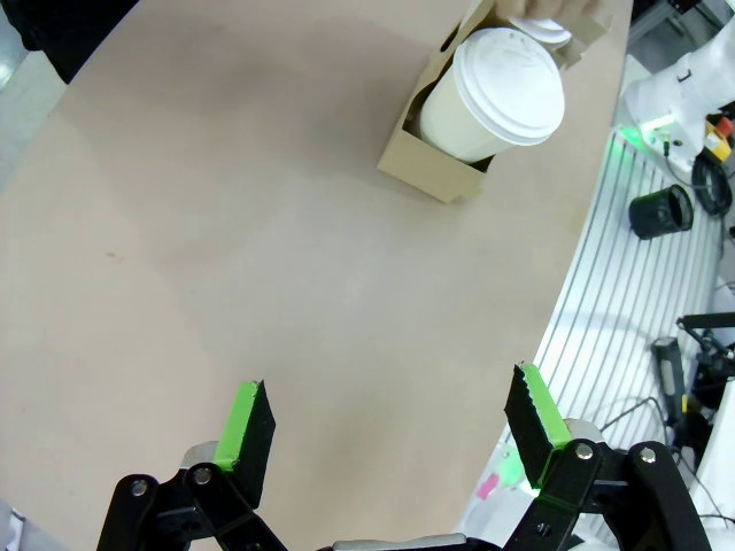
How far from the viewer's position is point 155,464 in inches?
13.35

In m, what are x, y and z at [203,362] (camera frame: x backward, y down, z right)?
(-0.359, 0.074, -0.150)

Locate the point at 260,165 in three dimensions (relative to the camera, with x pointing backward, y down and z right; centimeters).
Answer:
(-38.6, -11.2, -10.4)

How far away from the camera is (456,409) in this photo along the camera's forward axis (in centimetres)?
40.1

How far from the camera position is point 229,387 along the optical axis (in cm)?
36.1

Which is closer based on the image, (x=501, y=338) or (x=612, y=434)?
(x=501, y=338)

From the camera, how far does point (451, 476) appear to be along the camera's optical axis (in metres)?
0.39

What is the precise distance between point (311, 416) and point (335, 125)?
287 mm

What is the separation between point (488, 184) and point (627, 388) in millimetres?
472

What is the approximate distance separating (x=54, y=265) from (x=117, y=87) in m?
0.20

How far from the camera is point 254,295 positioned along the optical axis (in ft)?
1.23

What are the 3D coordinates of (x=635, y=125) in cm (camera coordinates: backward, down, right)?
(-65.9, -30.6, 52.7)

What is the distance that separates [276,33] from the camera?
1.318 feet

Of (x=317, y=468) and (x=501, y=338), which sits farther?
(x=501, y=338)

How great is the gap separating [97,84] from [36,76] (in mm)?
1391

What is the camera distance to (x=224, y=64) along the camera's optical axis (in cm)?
38.8

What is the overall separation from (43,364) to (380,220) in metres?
0.38

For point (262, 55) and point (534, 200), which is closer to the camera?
point (262, 55)

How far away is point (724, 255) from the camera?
709mm

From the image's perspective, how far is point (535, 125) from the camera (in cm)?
25.1

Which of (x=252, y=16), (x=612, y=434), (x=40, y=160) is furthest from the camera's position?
(x=612, y=434)

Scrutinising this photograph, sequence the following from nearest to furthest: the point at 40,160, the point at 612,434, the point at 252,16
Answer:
the point at 40,160, the point at 252,16, the point at 612,434

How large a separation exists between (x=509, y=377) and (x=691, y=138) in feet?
2.09
